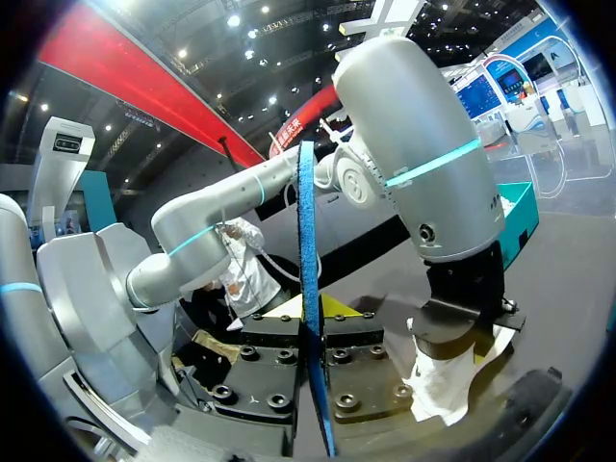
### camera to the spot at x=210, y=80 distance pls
about 160.0 in

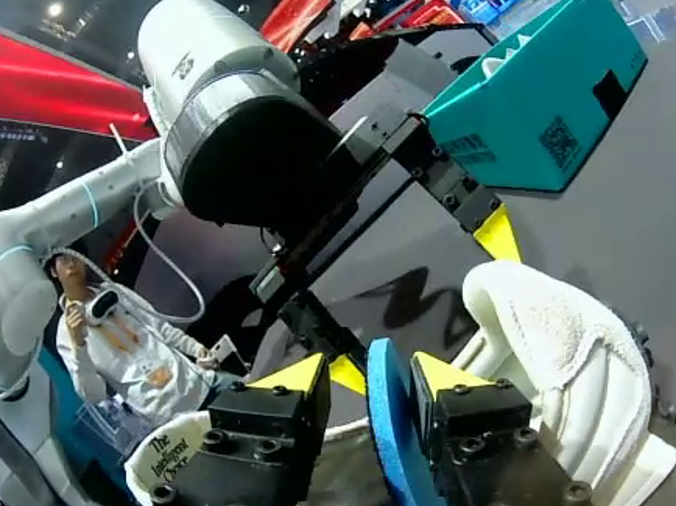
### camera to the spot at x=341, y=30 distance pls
about 231.4 in

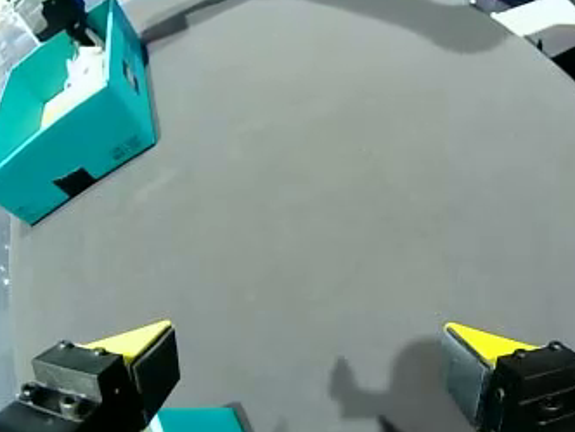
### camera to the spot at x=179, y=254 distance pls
about 17.4 in

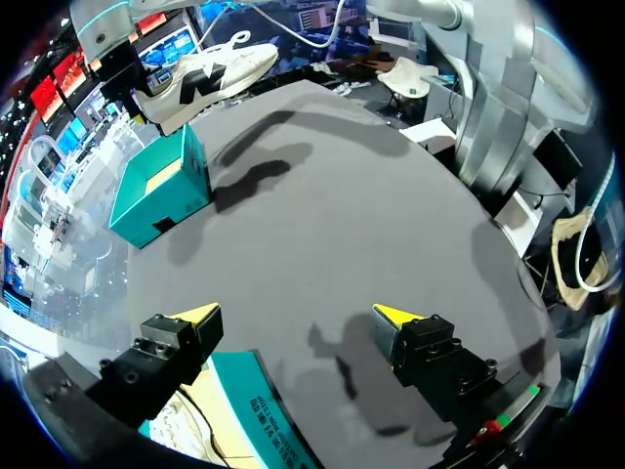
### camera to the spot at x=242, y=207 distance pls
about 19.4 in

